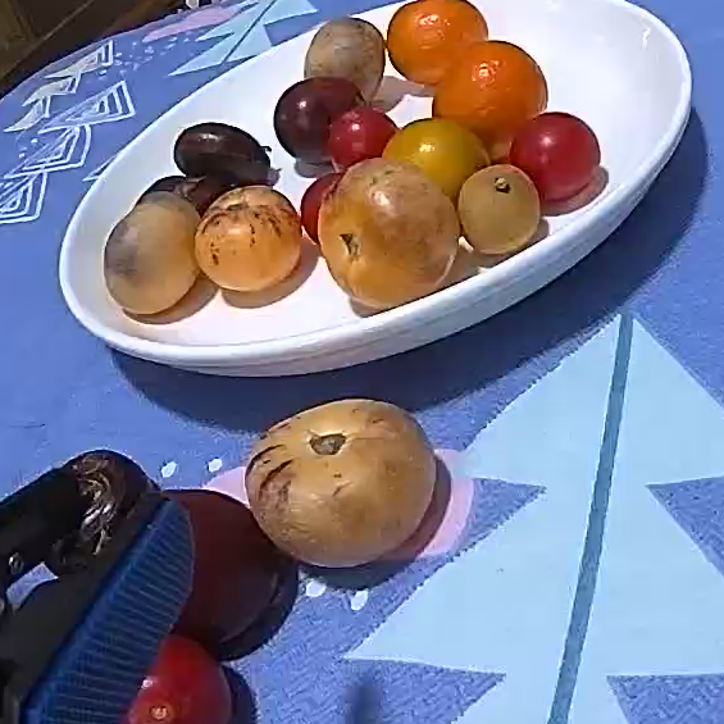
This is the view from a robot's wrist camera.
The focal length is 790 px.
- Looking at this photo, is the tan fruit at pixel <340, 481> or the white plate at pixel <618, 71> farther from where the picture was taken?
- the white plate
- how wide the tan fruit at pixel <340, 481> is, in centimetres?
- 4.5 centimetres
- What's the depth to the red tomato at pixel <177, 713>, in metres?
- 0.145 metres
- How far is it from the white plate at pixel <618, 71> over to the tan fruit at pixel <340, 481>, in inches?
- 8.2 inches
